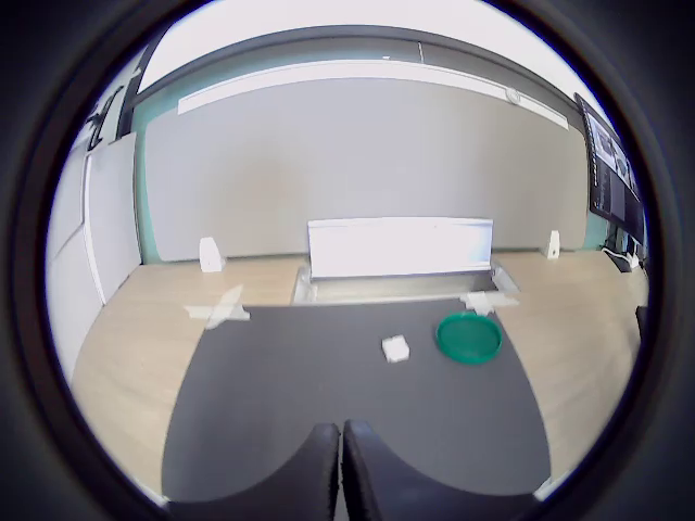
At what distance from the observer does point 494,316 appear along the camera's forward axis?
1.200 ft

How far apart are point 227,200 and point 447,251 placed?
0.377 metres

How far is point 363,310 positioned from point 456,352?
0.137 meters

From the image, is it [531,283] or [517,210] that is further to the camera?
[517,210]

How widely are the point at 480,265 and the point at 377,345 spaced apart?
0.898 ft

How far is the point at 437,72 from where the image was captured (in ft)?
1.180

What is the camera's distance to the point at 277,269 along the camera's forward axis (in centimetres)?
50.2

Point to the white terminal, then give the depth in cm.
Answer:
(396, 348), 32.3 cm

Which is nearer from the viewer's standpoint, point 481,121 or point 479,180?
point 481,121

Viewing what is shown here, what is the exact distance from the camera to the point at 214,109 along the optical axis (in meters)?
0.379

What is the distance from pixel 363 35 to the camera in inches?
12.88

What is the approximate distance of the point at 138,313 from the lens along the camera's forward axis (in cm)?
38.8

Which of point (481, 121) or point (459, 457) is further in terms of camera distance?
point (481, 121)

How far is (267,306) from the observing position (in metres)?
0.411

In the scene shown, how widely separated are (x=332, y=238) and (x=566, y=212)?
0.502 metres

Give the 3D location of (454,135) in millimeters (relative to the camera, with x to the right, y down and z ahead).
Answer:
(165, -214, 416)

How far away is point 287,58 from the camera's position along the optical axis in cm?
37.6

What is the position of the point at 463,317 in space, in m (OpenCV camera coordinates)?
(0.142, 0.061, 0.365)

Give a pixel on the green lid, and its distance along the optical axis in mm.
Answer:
(468, 337), 336 mm
